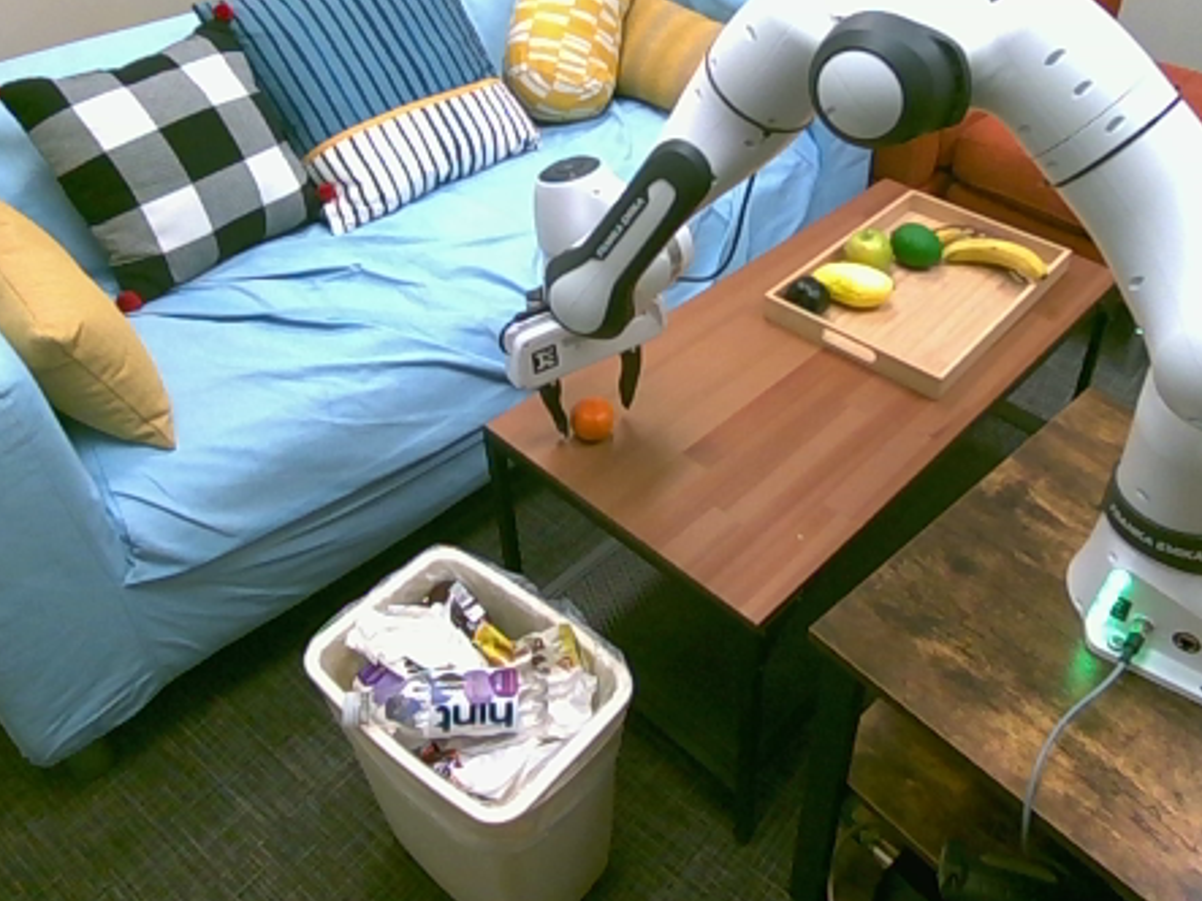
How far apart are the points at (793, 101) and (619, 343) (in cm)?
45.2
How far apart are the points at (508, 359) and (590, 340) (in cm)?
9.6
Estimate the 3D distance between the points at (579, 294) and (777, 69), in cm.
29.8
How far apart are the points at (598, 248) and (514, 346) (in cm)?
23.1
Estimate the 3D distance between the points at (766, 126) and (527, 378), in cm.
44.8
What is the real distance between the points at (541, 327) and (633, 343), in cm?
13.0
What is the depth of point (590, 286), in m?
1.036
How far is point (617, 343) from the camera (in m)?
1.270
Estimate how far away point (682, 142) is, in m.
0.949
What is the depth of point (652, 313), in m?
1.279
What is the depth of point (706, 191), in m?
0.961
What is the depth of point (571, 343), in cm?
123.3
